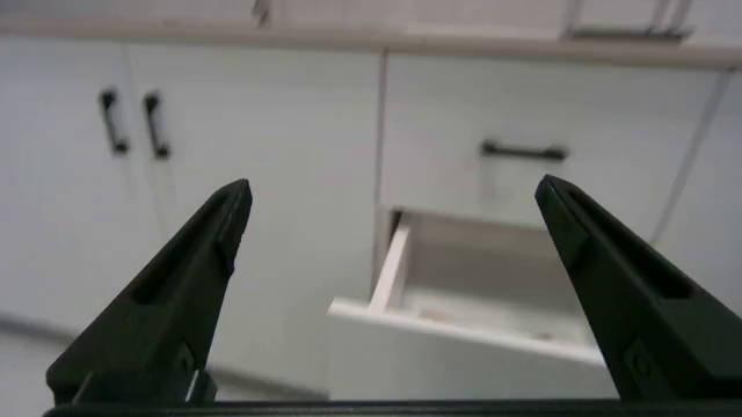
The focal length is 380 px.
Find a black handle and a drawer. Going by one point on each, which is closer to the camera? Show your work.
Black handle: at (109, 97), depth ≈ 57.6 cm
Drawer: at (617, 114), depth ≈ 45.5 cm
Comparison: 45.5 < 57.6
Answer: drawer
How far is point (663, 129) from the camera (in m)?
0.45
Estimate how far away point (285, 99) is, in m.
0.53
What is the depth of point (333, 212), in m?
0.58
